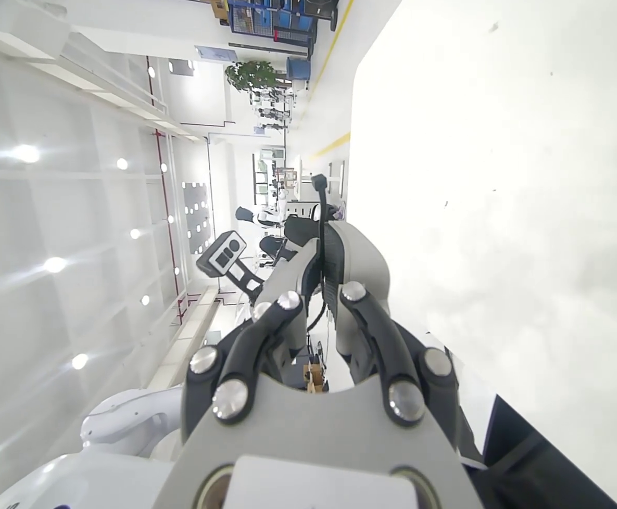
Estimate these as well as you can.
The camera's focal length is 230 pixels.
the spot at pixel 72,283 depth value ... 14 ft
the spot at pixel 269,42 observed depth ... 13 ft
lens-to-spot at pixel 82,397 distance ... 15 ft
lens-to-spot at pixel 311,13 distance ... 9 ft
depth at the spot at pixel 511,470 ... 2 ft
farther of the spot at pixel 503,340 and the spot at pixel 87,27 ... the spot at pixel 87,27
